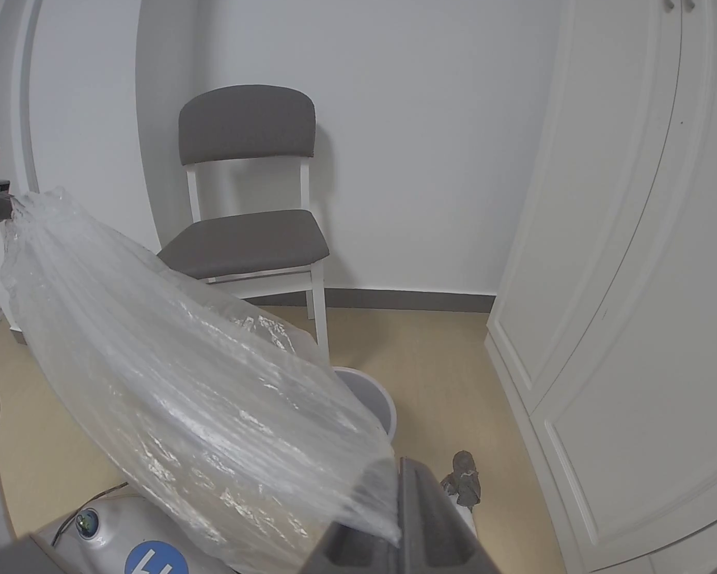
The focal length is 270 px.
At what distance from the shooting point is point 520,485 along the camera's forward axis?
0.465 m

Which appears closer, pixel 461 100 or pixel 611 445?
pixel 611 445

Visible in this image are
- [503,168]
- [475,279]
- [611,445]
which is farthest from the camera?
[475,279]

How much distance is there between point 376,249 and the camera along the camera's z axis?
1.012 m

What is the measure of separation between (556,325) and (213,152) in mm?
981

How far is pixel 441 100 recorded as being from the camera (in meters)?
0.735

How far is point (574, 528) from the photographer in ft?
0.942

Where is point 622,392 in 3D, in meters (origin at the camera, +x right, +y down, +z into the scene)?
(0.431, 0.161, 0.286)

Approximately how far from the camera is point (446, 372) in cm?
81.6

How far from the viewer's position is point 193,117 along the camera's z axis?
0.624 m

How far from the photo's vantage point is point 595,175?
387 millimetres

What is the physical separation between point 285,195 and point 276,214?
0.192 meters

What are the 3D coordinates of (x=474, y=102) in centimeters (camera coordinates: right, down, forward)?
(34.7, -60.1, 72.4)

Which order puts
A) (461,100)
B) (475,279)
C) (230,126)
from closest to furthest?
(230,126), (461,100), (475,279)

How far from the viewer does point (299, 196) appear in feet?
3.025

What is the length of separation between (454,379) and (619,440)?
0.536 m

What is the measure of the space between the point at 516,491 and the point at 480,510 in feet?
0.360

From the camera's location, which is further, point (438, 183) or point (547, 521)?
point (438, 183)

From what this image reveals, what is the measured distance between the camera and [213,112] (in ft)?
2.082

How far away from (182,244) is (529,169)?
1.081 m

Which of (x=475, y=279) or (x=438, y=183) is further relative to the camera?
(x=475, y=279)

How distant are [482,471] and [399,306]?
0.727 meters

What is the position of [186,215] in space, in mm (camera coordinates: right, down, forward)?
(-582, -251, 828)
